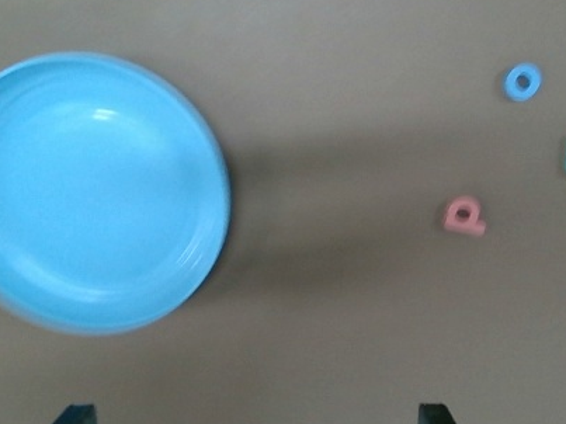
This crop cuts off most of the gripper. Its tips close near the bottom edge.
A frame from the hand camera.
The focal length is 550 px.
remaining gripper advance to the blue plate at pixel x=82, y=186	23 cm
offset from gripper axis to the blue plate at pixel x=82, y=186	left by 14 cm, then up by 6 cm
